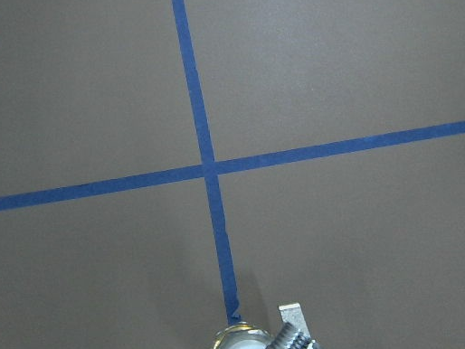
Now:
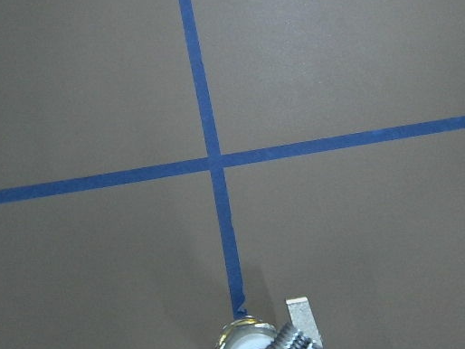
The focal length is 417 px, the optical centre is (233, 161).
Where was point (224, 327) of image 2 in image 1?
[218, 333]
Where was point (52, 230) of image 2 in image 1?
[47, 237]
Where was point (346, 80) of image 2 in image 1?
[339, 87]
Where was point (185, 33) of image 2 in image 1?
[180, 41]
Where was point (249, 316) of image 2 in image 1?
[243, 322]
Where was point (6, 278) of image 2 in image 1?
[2, 285]
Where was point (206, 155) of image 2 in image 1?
[200, 162]
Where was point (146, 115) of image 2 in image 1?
[140, 122]
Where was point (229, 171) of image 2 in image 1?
[223, 178]
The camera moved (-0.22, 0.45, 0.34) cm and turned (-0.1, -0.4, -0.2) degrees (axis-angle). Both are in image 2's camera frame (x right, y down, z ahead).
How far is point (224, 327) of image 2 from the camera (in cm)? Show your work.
Same point in image 1: (218, 333)
Lens distortion: small
Without the rotation = (218, 333) rotated by (0.1, 0.4, 0.2) degrees = (220, 332)
Disparity in y = 332 - 327 = 5 px, too small to triangulate
Depth by eye ≈ 27.4 cm
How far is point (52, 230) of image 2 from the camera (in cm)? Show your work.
Same point in image 1: (47, 237)
Lens distortion: small
Without the rotation = (47, 237) rotated by (0.1, 0.4, 0.2) degrees = (50, 235)
Disparity in y = 235 - 230 = 5 px, too small to triangulate
Depth by eye ≈ 29.0 cm
